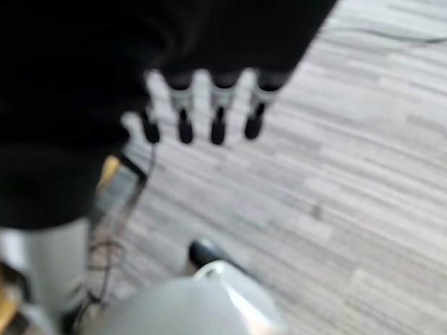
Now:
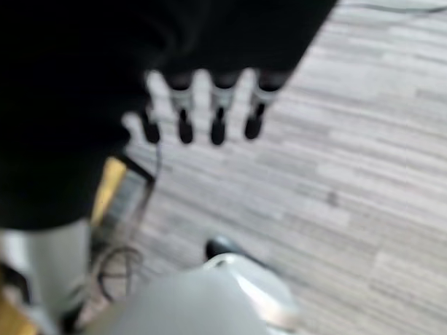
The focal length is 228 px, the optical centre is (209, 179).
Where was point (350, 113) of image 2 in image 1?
[342, 132]
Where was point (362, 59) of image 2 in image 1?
[358, 81]
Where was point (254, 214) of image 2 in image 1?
[240, 220]
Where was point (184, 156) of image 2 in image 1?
[179, 158]
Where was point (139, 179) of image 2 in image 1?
[131, 176]
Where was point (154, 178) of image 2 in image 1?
[147, 176]
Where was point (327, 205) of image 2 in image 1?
[311, 218]
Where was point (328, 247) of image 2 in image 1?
[308, 259]
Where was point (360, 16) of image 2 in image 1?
[361, 40]
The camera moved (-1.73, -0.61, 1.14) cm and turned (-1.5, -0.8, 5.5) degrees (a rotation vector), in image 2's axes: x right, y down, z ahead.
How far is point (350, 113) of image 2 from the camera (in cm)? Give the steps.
Same point in image 1: (342, 132)
Lens distortion: small
Corrected for the turn = (342, 132) rotated by (1.5, 0.8, -5.5) degrees = (342, 112)
Disparity in x = 342 - 350 = -8 px, too small to triangulate
Estimated depth ≈ 65.1 cm
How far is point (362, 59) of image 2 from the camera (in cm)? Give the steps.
Same point in image 1: (358, 81)
Lens distortion: small
Corrected for the turn = (358, 81) rotated by (1.5, 0.8, -5.5) degrees = (354, 59)
Disparity in x = 354 - 362 = -8 px, too small to triangulate
Estimated depth ≈ 70.9 cm
